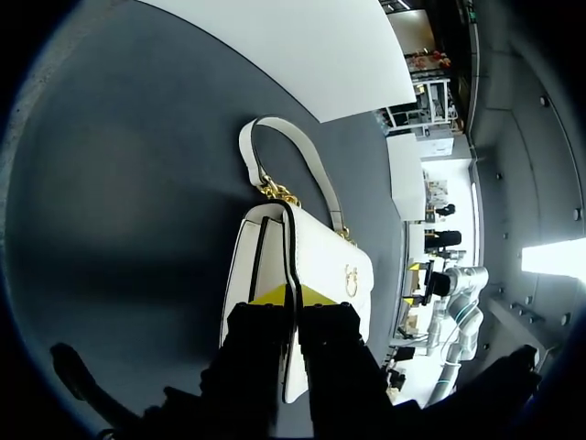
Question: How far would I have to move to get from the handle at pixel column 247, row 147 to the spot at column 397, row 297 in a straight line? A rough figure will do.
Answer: 120 centimeters

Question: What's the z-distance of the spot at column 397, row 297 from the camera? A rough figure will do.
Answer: 98 centimeters

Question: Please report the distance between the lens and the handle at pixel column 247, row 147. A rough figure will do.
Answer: 15 centimeters

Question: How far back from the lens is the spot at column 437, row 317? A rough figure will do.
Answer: 144 centimeters

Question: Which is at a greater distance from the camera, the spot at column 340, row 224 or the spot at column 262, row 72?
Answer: the spot at column 340, row 224

